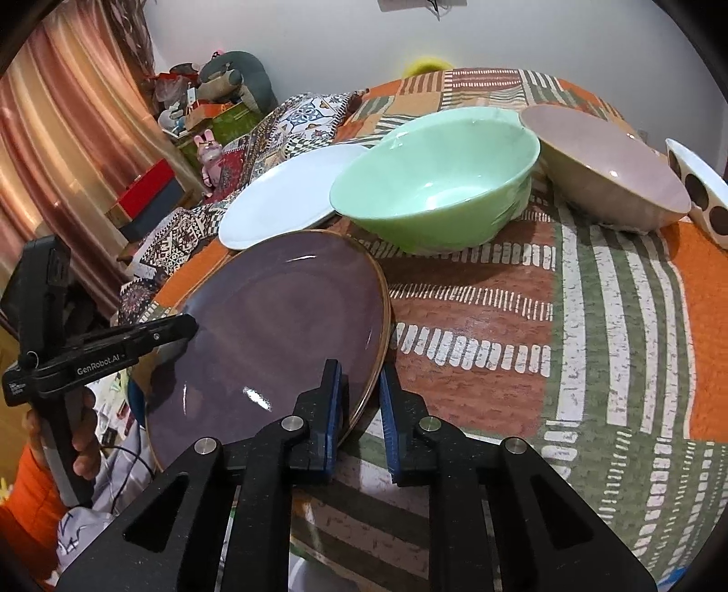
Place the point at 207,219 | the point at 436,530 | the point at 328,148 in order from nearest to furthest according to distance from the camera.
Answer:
1. the point at 436,530
2. the point at 328,148
3. the point at 207,219

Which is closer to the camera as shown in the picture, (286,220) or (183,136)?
(286,220)

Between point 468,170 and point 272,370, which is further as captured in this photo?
point 468,170

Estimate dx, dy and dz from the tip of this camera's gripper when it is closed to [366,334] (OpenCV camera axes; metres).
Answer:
(0.004, -0.021, 0.008)

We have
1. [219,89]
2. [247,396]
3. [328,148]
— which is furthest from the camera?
[219,89]

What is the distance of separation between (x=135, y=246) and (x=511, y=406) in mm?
1074

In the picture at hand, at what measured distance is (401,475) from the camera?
0.209ft

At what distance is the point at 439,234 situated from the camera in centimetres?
13.5

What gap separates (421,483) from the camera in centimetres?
6.4

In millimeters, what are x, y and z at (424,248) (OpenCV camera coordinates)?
(38, -31, 154)

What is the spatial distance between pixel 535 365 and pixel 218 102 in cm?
186.1

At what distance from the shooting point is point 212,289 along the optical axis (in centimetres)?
21.9

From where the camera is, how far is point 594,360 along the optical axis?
9.2cm

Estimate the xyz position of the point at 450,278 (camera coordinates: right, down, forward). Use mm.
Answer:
(54, -14, 157)

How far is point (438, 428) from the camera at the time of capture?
0.241 feet

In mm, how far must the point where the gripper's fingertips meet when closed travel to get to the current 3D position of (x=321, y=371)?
22

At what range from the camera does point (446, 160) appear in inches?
8.60

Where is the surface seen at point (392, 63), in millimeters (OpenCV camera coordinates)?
(184, -1213, 1041)

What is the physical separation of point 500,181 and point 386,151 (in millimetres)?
106

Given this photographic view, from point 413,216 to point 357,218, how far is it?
0.034 metres

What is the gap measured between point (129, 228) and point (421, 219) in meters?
1.064

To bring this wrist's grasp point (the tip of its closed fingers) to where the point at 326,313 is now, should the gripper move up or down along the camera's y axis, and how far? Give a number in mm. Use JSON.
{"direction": "up", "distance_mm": 30}

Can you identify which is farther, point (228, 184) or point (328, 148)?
point (228, 184)

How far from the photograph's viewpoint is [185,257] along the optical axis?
0.623 meters

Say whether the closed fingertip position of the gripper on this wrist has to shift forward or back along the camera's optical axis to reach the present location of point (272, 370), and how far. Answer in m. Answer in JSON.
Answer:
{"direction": "forward", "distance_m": 0.025}

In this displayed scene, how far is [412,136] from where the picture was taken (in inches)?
8.81

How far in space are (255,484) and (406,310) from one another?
121 millimetres
